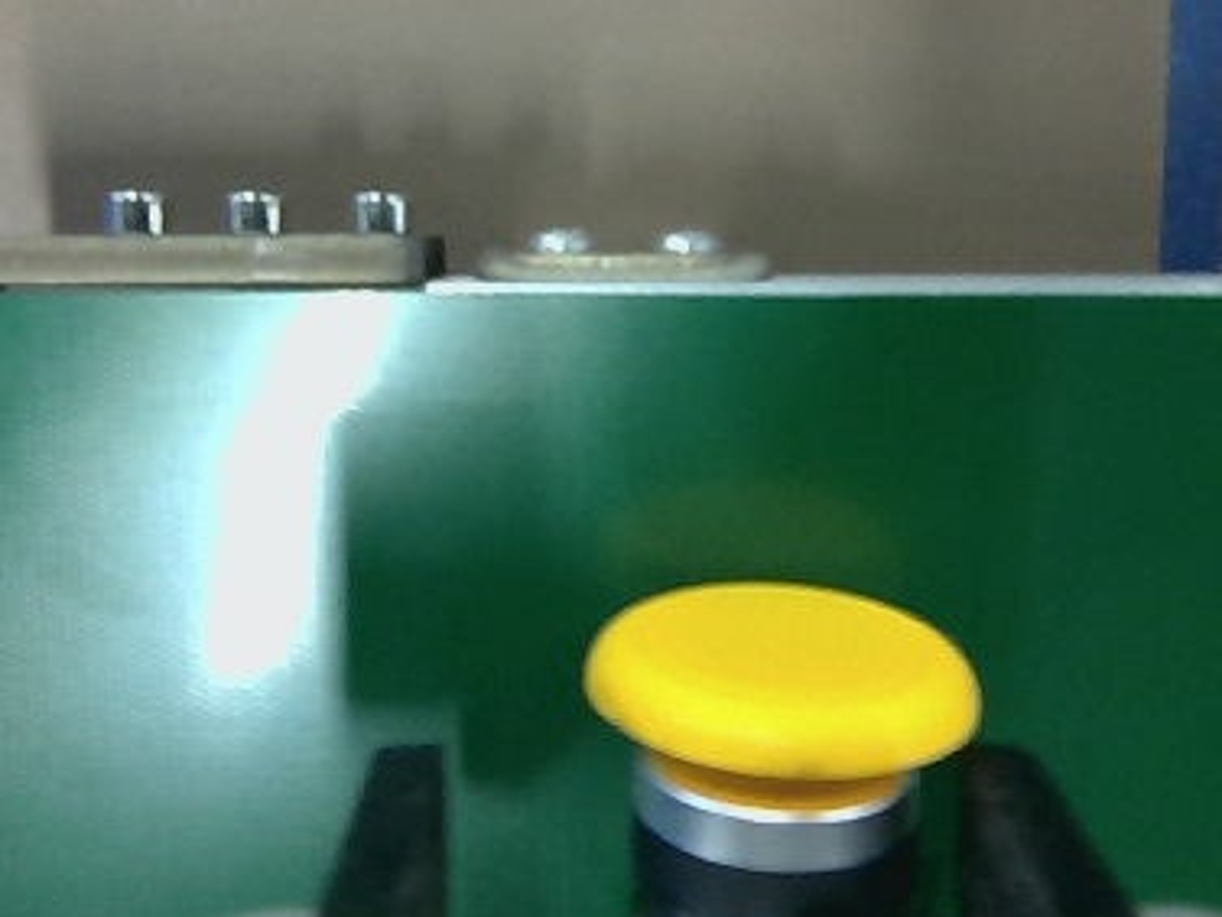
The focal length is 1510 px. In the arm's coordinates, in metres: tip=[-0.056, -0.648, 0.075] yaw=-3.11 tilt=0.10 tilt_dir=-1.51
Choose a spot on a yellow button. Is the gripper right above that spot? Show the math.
Yellow button: at (762, 681)
Where the gripper would land: (723, 823)
Offset right in the image ≈ 0.004 m
Offset up in the image ≈ 0.020 m
Image right, in the arm's axes = (cos(yaw), sin(yaw)) = (cos(-3.11), sin(-3.11)) = (-1.000, -0.032)
Image up, in the arm's axes = (-sin(yaw), cos(yaw)) = (0.032, -1.000)
Move = offset right × image right + offset up × image up = 0.004 × (-1.000, -0.032) + 0.020 × (0.032, -1.000) = (-0.003, -0.020) m
Target = tip + move = (-0.056, -0.648) + (-0.003, -0.020) = (-0.059, -0.668) m
Length of the move = √((-0.003)² + (-0.020)²) = 0.02022 m
Lined up (within 0.02 m)? 0.02022 ≥ 0.02, so no
